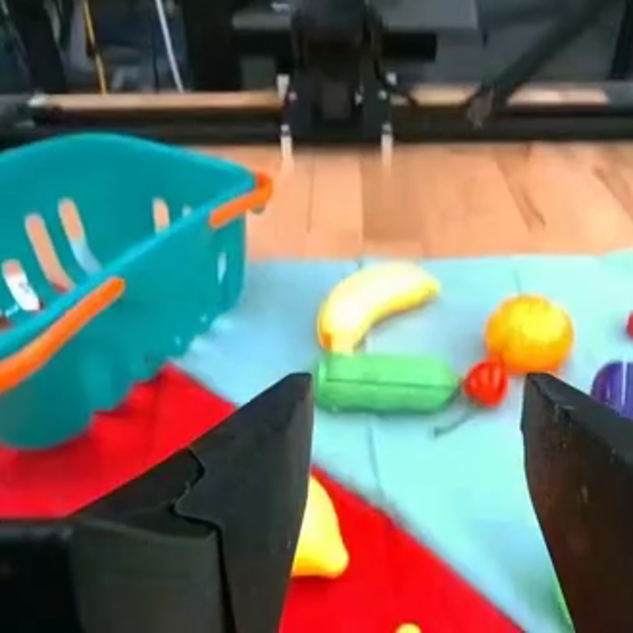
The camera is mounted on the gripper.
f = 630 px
[request] Pulling the orange pumpkin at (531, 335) to centre it in the picture: is the leading edge its left or right side?
[reply] left
[request] In a sideways sweep starting at the far right edge of the camera view, does the gripper line up with the orange pumpkin after or before its current spot?
[reply] before
